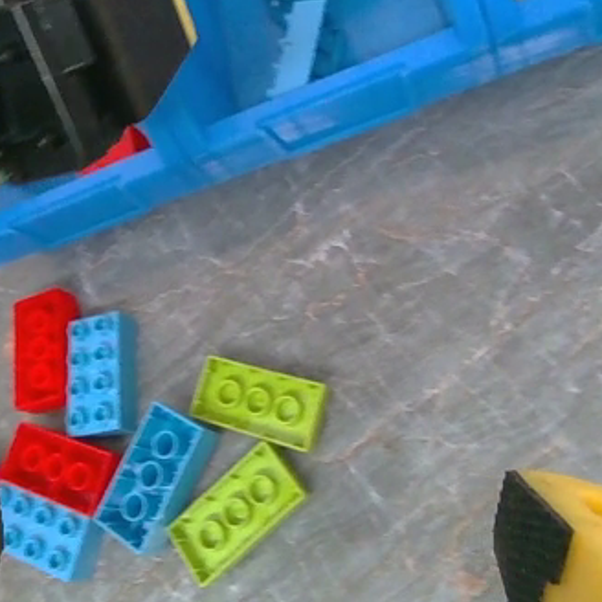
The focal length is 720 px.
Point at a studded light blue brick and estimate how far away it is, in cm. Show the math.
Location: (169, 452)
Edge pixels: (125, 542), (186, 419)
Size in pixels = √((186 - 125)² + (542 - 419)²) = 137 px
Physical size ≈ 6.3 cm
Distance from the camera = focal length × physical size / size in pixels = 720 × 6.3 / 137 = 33.1 cm
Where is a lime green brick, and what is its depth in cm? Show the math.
Location: (276, 406)
Edge pixels: (251, 434), (267, 371)
Size in pixels = √((267 - 251)² + (434 - 371)²) = 65 px
Physical size ≈ 3.0 cm
Distance from the camera = focal length × physical size / size in pixels = 720 × 3.0 / 65 = 33.2 cm
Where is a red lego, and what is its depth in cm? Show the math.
Location: (43, 318)
Edge pixels: (47, 290), (47, 410)
Size in pixels = 410 - 290 = 120 px
Physical size ≈ 6.7 cm
Distance from the camera = focal length × physical size / size in pixels = 720 × 6.7 / 120 = 40.2 cm
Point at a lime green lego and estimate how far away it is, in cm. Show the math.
Location: (259, 492)
Edge pixels: (185, 559), (286, 468)
Size in pixels = √((286 - 185)² + (559 - 468)²) = 136 px
Physical size ≈ 6.4 cm
Distance from the camera = focal length × physical size / size in pixels = 720 × 6.4 / 136 = 33.9 cm
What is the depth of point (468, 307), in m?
0.331
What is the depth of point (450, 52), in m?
0.320
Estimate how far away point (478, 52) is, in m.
0.319
